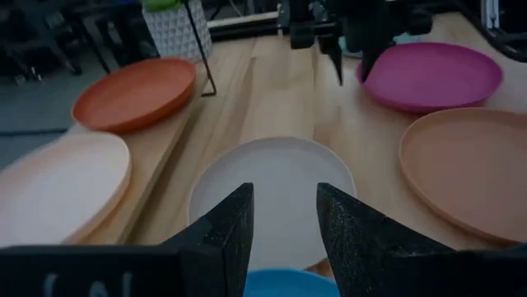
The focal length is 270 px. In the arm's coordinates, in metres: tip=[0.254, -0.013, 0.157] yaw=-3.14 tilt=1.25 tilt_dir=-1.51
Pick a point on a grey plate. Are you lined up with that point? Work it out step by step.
Grey plate: at (272, 198)
Spot straight below the gripper: below the image
Offset right in the image ≈ -0.027 m
Offset up in the image ≈ 0.132 m
Image right, in the arm's axes = (cos(yaw), sin(yaw)) = (cos(-3.14), sin(-3.14)) = (-1.000, -0.002)
Image up, in the arm's axes = (-sin(yaw), cos(yaw)) = (0.002, -1.000)
Move = offset right × image right + offset up × image up = -0.027 × (-1.000, -0.002) + 0.132 × (0.002, -1.000) = (0.027, -0.132) m
Target = tip + move = (0.254, -0.013) + (0.027, -0.132) = (0.281, -0.145) m
Distance to move = √(0.027² + (-0.132)²) = 0.135 m
Lined up (within 0.02 m)? 0.135 ≥ 0.02, so no
